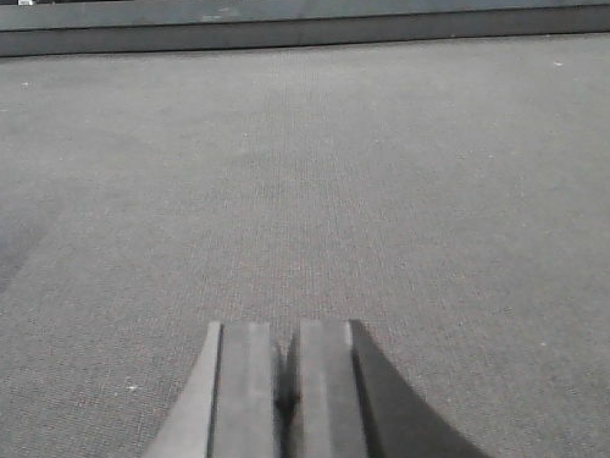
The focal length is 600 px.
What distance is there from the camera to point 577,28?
3.125 ft

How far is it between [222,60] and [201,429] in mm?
882

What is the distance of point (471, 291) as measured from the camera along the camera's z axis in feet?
1.23

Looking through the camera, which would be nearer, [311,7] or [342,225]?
[342,225]

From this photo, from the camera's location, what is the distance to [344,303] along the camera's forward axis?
37.3 cm

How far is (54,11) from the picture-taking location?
3.051 ft

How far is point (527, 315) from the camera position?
0.35 metres

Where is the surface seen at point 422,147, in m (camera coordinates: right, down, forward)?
(0.113, -0.079, 0.581)

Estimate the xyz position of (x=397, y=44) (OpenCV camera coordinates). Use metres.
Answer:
(0.145, -0.292, 0.948)

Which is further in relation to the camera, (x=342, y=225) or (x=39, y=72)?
(x=39, y=72)

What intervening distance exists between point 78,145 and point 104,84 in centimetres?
23.2

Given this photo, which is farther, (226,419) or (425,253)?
(425,253)

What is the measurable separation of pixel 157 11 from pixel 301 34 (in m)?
0.23

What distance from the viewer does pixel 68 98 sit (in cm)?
76.9

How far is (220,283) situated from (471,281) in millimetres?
159

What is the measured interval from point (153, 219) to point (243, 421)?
40.1 centimetres

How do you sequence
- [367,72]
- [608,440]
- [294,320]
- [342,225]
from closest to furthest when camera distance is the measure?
[608,440]
[294,320]
[342,225]
[367,72]

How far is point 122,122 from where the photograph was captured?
676mm

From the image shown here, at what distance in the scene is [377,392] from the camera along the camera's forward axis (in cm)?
9.2

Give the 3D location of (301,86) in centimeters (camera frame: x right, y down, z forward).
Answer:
(-0.4, -18.6, 77.6)

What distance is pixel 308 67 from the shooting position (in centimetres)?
84.9

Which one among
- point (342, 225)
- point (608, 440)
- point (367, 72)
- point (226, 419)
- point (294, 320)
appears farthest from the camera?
point (367, 72)

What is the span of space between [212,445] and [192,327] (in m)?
0.28
